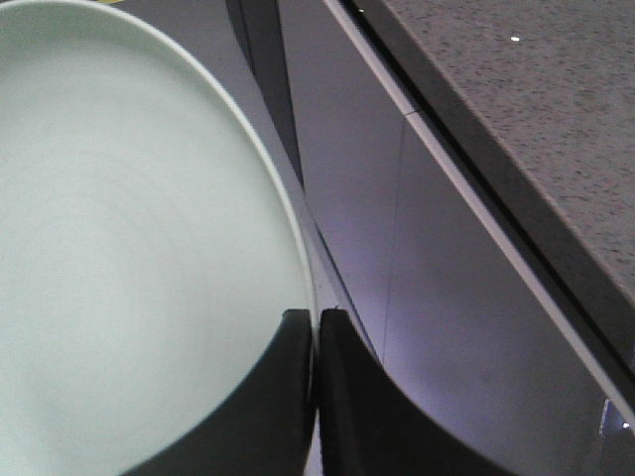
* **Euclidean distance the surface at (x=629, y=183) to the surface at (x=41, y=419):** 0.300 m.
* **Euclidean distance the surface at (x=519, y=129) to the surface at (x=148, y=382):** 0.267 m.
* **Euclidean distance the surface at (x=115, y=118) to the surface at (x=259, y=178):** 0.051 m.
* **distance camera to the surface at (x=259, y=178):** 0.146 m.
* **farther one between the surface at (x=519, y=129) and the surface at (x=613, y=33):** The surface at (x=613, y=33).
* **less depth (the surface at (x=115, y=118) vs the surface at (x=629, y=183)):** The surface at (x=115, y=118).
* **the surface at (x=148, y=382) distance from viewpoint:** 0.156 m.
* **the surface at (x=41, y=419) depth:** 0.162 m.
